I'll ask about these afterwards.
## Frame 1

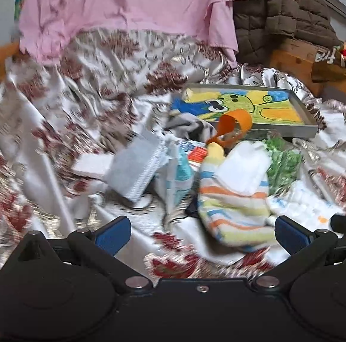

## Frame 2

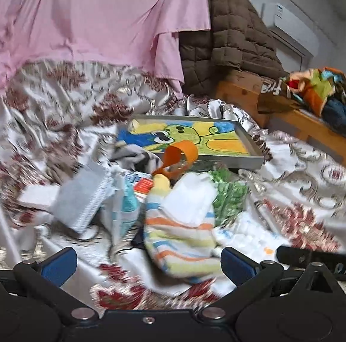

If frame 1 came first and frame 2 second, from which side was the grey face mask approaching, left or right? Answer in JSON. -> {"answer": "right"}
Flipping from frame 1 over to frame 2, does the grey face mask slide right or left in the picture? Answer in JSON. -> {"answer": "left"}
